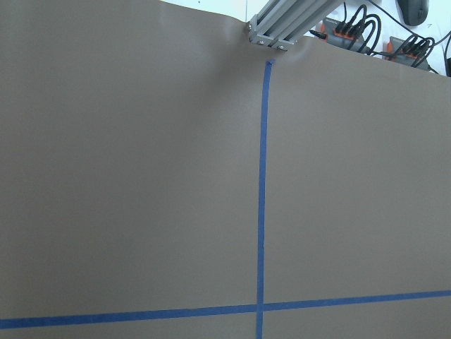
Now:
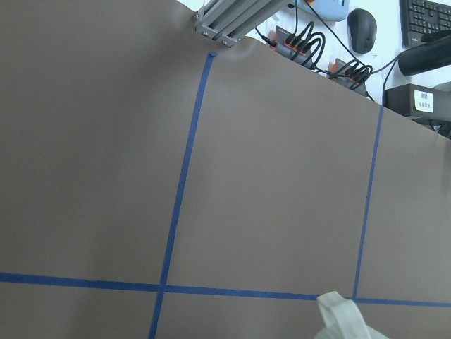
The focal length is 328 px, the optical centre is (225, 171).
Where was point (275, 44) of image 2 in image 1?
[325, 36]
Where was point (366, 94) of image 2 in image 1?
[429, 68]
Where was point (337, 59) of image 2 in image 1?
[391, 37]
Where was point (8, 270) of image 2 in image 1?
[117, 310]
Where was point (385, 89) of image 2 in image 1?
[446, 58]
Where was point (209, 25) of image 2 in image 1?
[264, 33]
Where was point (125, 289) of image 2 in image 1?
[226, 313]
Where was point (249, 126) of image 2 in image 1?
[318, 128]
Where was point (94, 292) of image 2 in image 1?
[197, 320]
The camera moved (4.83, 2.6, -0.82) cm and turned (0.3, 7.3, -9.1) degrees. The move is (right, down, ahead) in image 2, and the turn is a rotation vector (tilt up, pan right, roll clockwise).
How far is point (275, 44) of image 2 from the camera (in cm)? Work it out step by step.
Same point in image 1: (325, 36)
Lens distortion: small
Without the rotation = (325, 36) rotated by (-0.3, -7.3, 9.1) degrees = (300, 56)
Parallax in x = 300 - 275 = 25 px
Pixels from centre = 300 - 225 = 75 px
Depth = (focal length * move right - pixels from centre * move ahead) / parallax = (328 * 4.83 - 75 * (-0.82)) / 25 = (1584.24 - (-61.5)) / 25 = 1645.74 / 25 = 65.8 cm
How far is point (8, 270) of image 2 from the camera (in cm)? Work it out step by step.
Same point in image 1: (117, 310)
Lens distortion: small
Without the rotation = (117, 310) rotated by (-0.3, -7.3, 9.1) degrees = (46, 297)
Parallax in x = 46 - 8 = 38 px
Pixels from centre = 46 - 225 = -179 px
Depth = (focal length * move right - pixels from centre * move ahead) / parallax = (328 * 4.83 - (-179) * (-0.82)) / 38 = (1584.24 - 146.78) / 38 = 1437.46 / 38 = 37.8 cm
